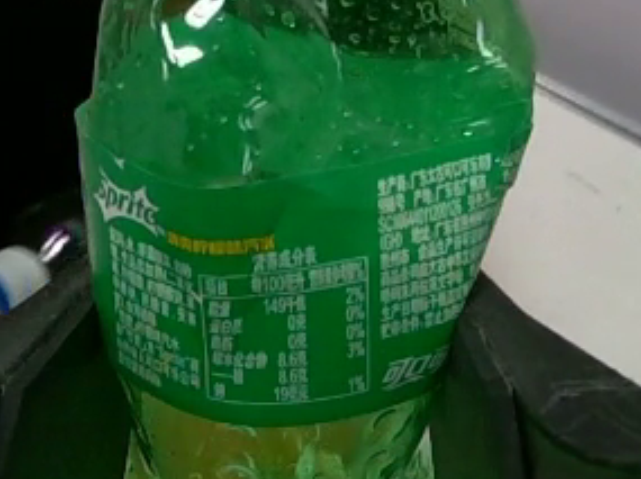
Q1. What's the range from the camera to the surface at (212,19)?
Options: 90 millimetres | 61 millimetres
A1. 90 millimetres

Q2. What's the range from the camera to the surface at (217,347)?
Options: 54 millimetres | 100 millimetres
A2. 100 millimetres

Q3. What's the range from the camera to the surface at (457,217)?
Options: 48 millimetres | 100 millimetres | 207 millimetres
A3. 100 millimetres

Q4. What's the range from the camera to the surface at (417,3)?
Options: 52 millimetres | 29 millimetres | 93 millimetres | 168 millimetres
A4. 93 millimetres

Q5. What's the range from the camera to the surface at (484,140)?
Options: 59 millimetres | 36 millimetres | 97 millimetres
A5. 97 millimetres

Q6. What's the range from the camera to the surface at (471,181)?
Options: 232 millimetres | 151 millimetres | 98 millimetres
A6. 98 millimetres

